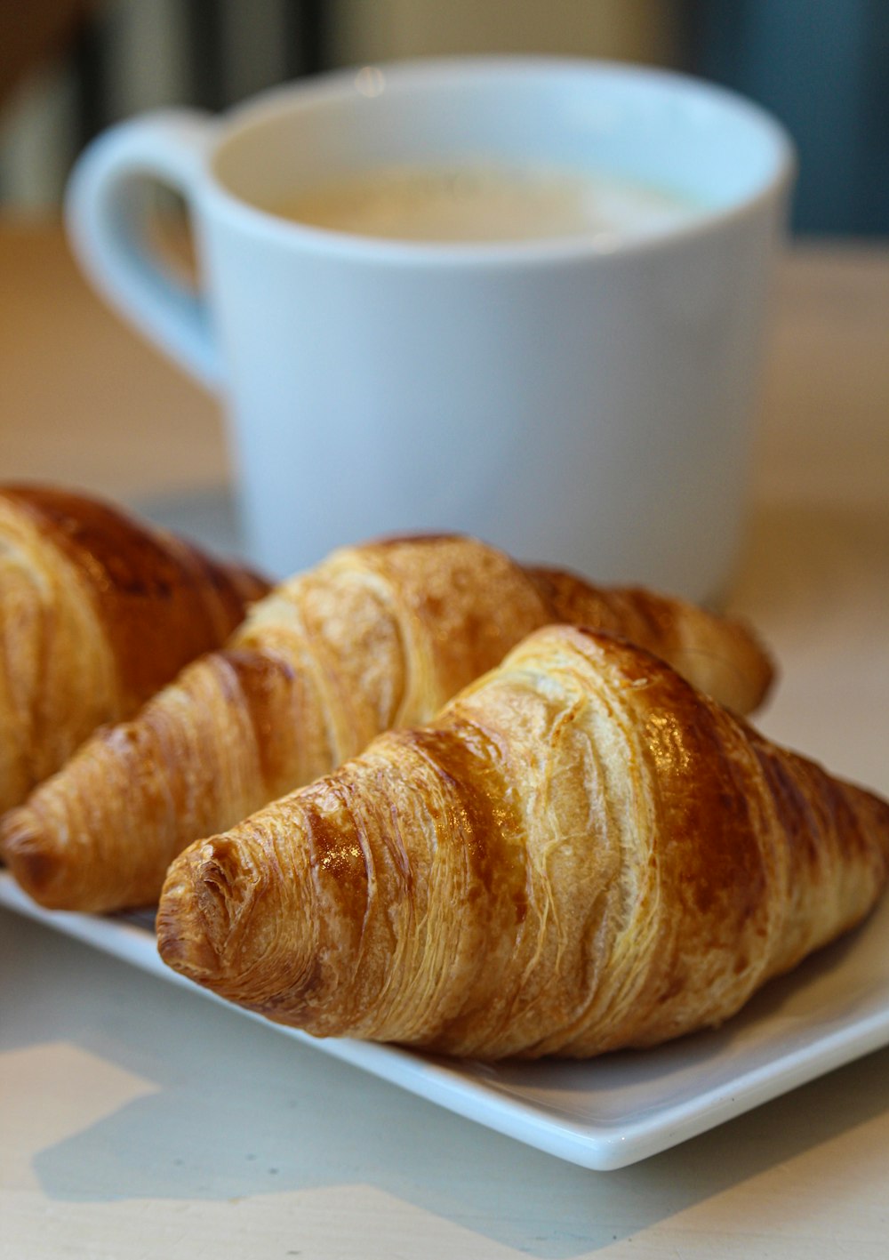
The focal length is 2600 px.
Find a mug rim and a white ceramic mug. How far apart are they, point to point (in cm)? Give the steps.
Mug rim: at (492, 250), depth ≈ 40.3 cm
White ceramic mug: at (465, 325), depth ≈ 40.6 cm
Difference across the image ≈ 1.2 cm
Depth difference = 40.6 − 40.3 = 0.3 cm
Total distance = √(difference across the image² + depth difference²) = √(1.2² + 0.3²) = 1.2 cm
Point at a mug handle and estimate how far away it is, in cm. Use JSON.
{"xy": [126, 231], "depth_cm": 48.1}
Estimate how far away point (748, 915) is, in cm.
32.7
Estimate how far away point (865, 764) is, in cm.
40.1
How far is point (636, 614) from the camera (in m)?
0.368
